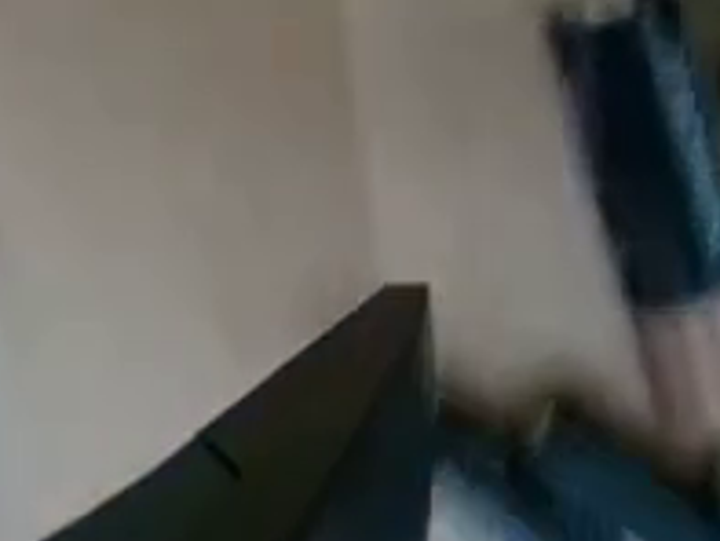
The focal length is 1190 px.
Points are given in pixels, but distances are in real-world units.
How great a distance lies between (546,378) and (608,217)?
0.082ft

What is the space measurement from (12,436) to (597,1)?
0.088 metres

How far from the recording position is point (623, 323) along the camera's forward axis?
129mm

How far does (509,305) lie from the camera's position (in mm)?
131

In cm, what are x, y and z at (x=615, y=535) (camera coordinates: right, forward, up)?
(2.9, 13.2, -2.9)

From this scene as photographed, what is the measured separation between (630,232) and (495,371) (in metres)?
0.027

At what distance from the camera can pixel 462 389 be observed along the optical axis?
0.136 meters

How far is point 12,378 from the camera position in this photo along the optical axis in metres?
0.146

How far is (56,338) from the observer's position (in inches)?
5.60

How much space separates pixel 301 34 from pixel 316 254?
0.081 ft

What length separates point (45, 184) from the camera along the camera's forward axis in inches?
5.29

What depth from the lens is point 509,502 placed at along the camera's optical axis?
131 millimetres

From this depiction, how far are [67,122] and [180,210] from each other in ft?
0.050

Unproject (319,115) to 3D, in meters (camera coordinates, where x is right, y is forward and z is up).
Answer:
(-0.004, 0.125, 0.017)

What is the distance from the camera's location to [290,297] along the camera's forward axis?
0.443ft

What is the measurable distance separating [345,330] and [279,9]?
0.042 metres

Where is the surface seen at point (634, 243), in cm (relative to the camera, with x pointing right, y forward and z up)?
(2.7, 11.5, 0.3)

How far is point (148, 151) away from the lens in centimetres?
13.1
